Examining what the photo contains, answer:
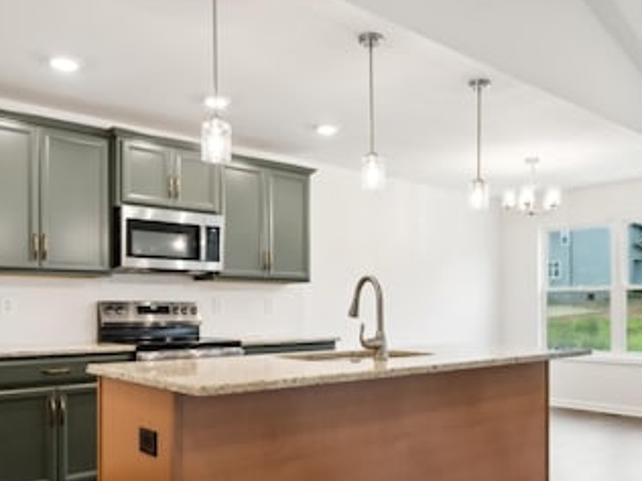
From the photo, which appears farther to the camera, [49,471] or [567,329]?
[567,329]

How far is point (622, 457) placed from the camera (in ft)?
14.6

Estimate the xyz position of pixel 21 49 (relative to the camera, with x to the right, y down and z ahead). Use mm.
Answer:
(-1470, -921, 3278)

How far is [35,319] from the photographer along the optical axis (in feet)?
13.2

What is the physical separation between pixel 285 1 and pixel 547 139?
110 inches

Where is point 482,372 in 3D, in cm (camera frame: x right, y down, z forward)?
(82, 67, 316)

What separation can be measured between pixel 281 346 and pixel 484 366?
6.48 feet

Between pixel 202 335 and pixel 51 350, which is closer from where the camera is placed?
pixel 51 350

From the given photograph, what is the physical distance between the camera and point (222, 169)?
4643 mm

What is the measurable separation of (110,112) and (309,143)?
1.49 meters

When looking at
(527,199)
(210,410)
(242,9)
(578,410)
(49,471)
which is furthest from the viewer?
(578,410)

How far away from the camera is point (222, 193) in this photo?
4.62 metres

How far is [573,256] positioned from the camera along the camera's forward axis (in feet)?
22.8

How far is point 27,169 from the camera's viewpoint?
12.5 ft

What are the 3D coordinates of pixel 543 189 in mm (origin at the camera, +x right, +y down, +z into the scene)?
(2222, -485, 6436)

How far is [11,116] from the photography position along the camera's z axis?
12.3ft

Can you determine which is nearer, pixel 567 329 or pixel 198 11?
pixel 198 11

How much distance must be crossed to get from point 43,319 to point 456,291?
4291 mm

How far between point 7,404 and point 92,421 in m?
0.47

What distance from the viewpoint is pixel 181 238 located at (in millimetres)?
4368

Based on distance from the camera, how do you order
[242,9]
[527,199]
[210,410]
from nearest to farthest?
[210,410], [242,9], [527,199]

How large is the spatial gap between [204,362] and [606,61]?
2.81 metres

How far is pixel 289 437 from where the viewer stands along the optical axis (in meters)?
2.31
